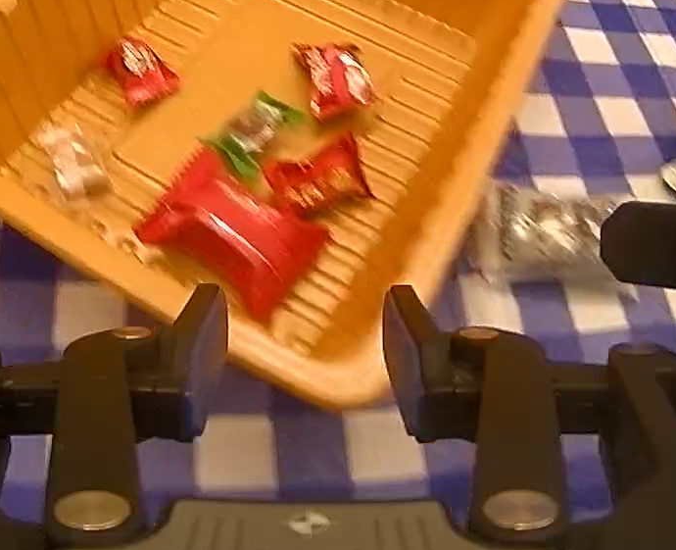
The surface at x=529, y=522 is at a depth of 6.4 centimetres.
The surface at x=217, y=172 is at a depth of 28.7 centimetres.
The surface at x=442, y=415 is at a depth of 10.0 centimetres.
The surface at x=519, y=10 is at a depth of 34.4 centimetres.
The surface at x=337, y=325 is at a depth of 27.7 centimetres.
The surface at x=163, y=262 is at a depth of 29.1 centimetres.
